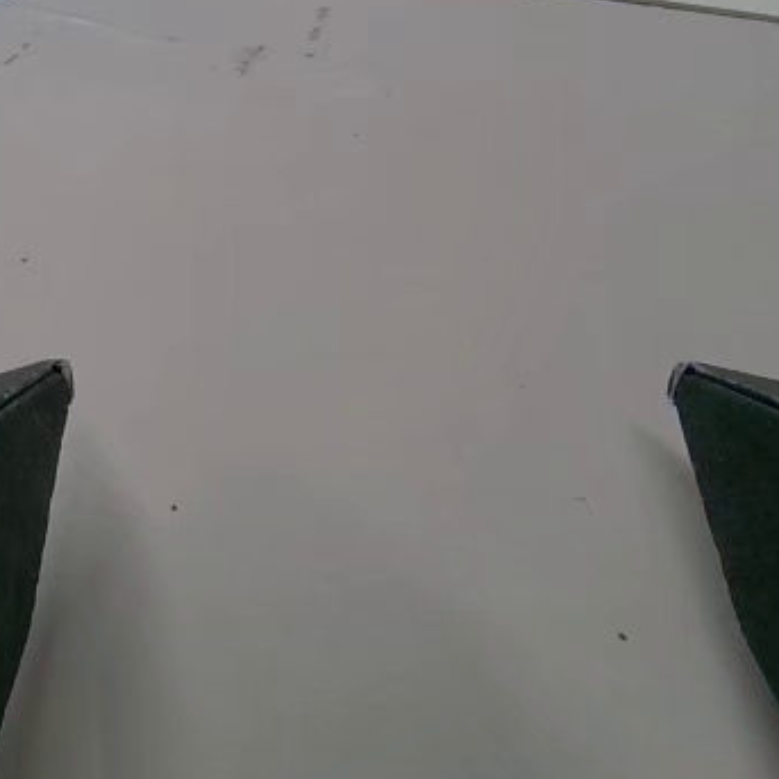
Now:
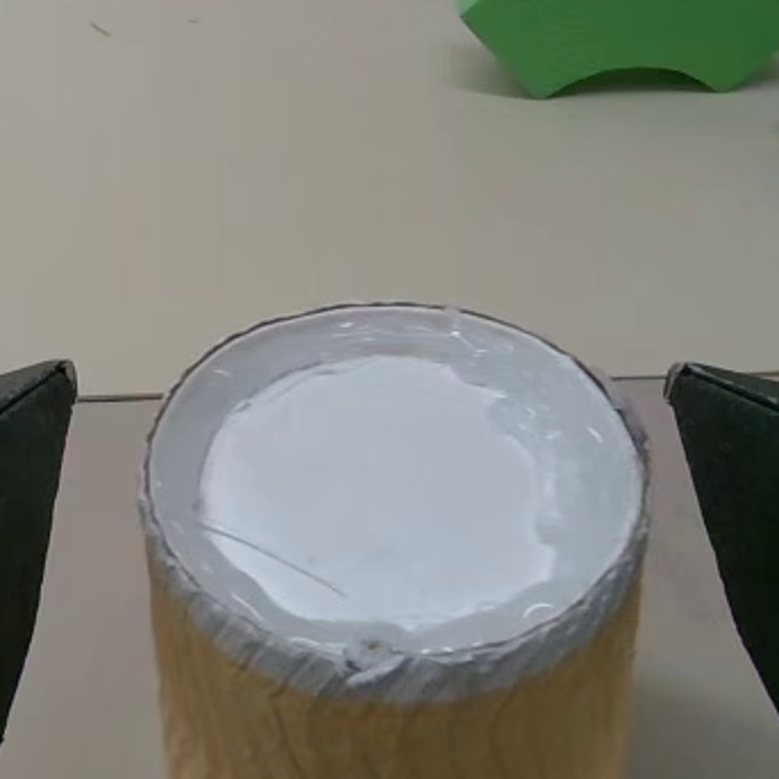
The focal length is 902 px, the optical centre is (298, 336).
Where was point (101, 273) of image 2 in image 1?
out of view
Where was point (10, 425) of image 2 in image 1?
on the gripper
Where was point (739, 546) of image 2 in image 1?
on the gripper
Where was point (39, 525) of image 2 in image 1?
on the gripper
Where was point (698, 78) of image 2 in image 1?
out of view
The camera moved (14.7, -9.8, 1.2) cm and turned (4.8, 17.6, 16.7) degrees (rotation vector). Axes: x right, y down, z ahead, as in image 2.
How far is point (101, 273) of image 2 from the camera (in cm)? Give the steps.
In image 1: out of view, so can't triangulate
Estimated depth ≈ 27.0 cm
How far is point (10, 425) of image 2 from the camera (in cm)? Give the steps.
In image 1: it moves with the camera, so can't triangulate
Estimated depth ≈ 8.2 cm
